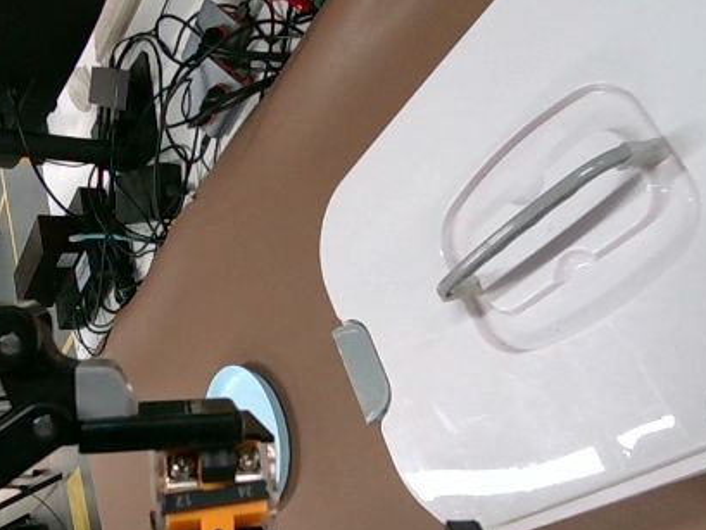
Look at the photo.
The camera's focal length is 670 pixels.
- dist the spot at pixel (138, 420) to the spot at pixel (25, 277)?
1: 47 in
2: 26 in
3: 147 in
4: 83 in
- 1
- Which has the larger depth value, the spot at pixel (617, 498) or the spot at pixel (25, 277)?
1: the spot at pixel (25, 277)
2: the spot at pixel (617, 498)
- 1
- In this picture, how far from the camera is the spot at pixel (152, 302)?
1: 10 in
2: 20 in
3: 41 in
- 3
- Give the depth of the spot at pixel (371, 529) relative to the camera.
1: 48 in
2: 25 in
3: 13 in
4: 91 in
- 2
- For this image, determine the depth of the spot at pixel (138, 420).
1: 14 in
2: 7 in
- 2
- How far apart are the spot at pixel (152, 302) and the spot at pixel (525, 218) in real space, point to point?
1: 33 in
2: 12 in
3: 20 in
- 1
